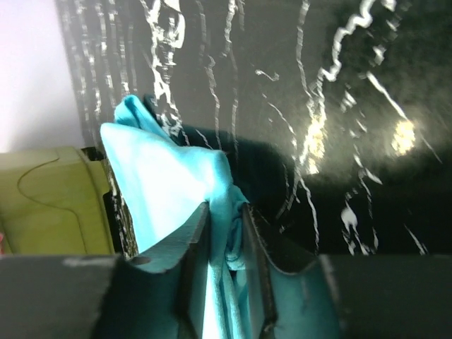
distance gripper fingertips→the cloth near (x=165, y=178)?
2.2 in

